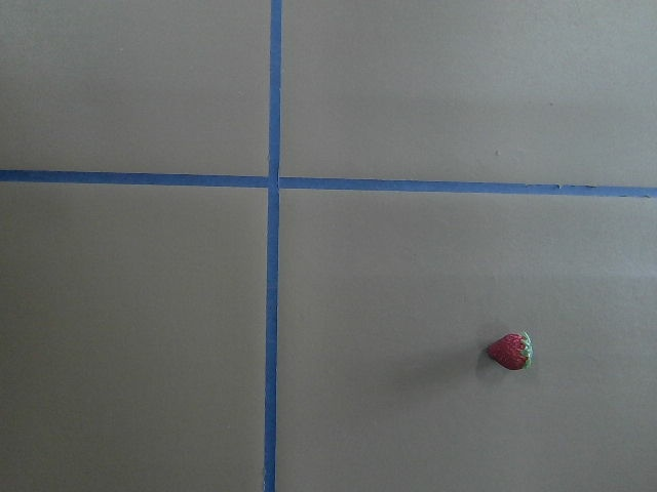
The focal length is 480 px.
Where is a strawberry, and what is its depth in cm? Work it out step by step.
Location: (511, 351)
Endpoints: (490, 356), (531, 348)
Span in pixels = sqrt((531 - 490)**2 + (356 - 348)**2) = 42 px
Real span ~ 3.5 cm
Depth = focal length * real span / span in pixels = 480 * 3.5 / 42 = 40.0 cm
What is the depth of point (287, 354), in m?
0.42
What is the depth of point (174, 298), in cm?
41.4
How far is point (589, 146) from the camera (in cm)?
45.4
